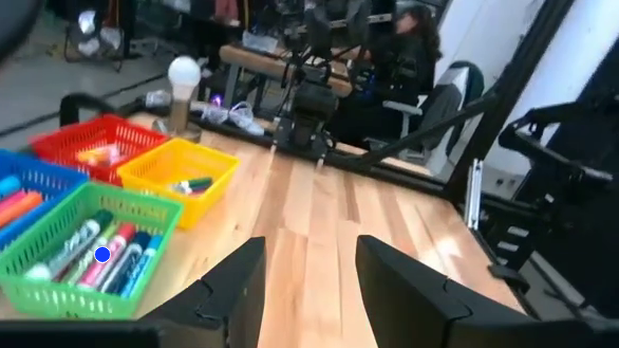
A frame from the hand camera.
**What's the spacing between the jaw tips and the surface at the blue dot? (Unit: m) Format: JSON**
{"estimate_m": 0.302}

